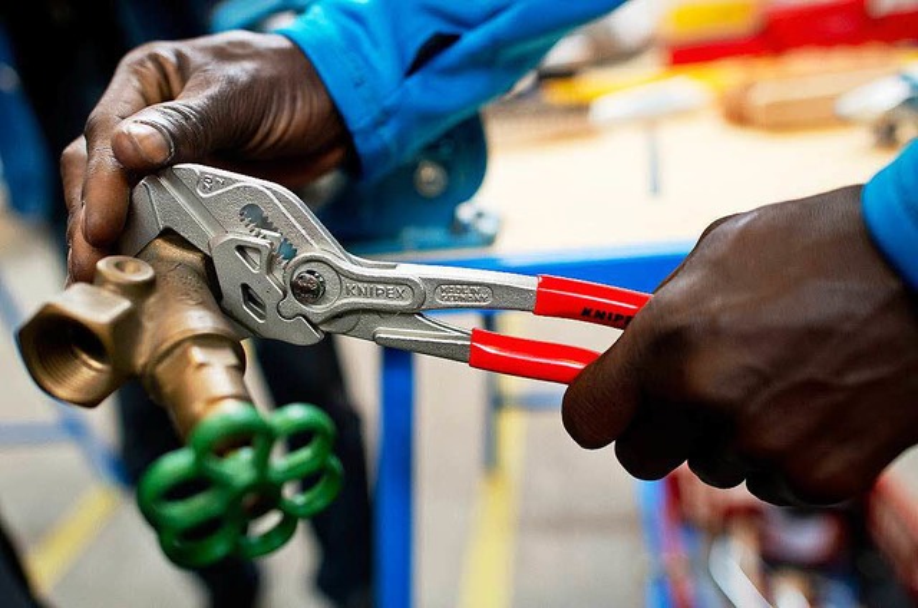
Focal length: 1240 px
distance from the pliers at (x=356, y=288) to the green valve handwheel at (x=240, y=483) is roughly 0.11 m
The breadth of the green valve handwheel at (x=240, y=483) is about 0.07 m.
